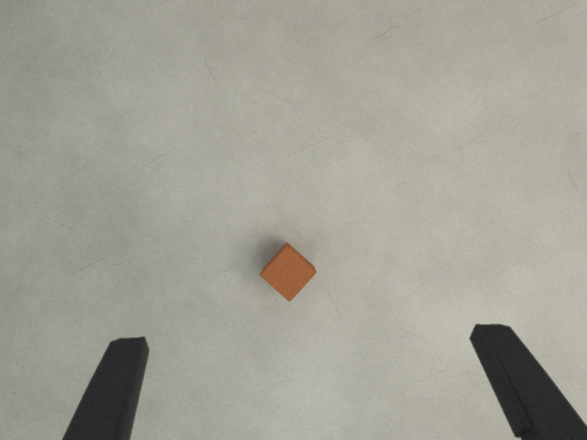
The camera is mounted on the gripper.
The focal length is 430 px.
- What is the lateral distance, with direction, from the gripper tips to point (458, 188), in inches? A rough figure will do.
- 4 in right
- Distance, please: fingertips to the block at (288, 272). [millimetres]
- ~127 mm
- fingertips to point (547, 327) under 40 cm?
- Yes
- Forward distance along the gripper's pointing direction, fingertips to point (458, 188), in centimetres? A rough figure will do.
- ~14 cm
